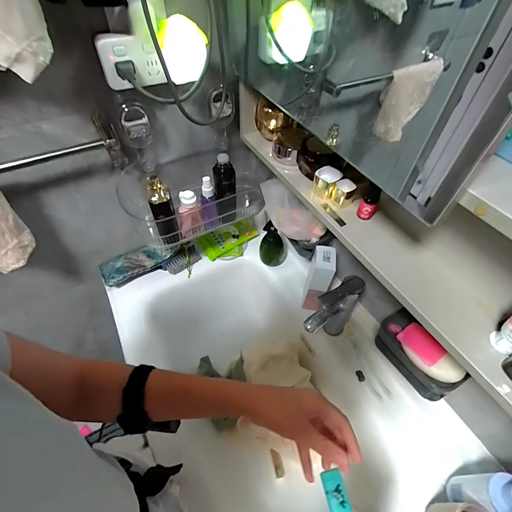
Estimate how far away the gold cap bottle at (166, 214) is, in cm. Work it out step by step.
Edges: (153, 175), (171, 244)
Actual size ≈ 13.5 cm
Size in pixels = √((171 − 153)² + (244 − 175)²) = 71 px
Focal length ≈ 290 px
Depth = focal length × actual size ÷ size in pixels = 290 × 13.5 ÷ 71 = 55.1 cm
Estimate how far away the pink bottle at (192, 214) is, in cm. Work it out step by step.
Edges: (186, 189), (193, 236)
Actual size ≈ 9.5 cm
Size in pixels = √((193 − 186)² + (236 − 189)²) = 48 px
Depth = focal length × actual size ÷ size in pixels = 290 × 9.5 ÷ 48 = 57.4 cm
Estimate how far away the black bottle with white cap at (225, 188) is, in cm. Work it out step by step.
Edges: (222, 152), (228, 223)
Actual size ≈ 14.3 cm
Size in pixels = √((228 − 222)² + (223 − 152)²) = 71 px
Depth = focal length × actual size ÷ size in pixels = 290 × 14.3 ÷ 71 = 58.4 cm
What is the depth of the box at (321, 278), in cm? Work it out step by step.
Edges: (328, 246), (311, 310)
Actual size ≈ 14.5 cm
Size in pixels = √((328 − 311)² + (310 − 246)²) = 66 px
Depth = focal length × actual size ÷ size in pixels = 290 × 14.5 ÷ 66 = 63.7 cm
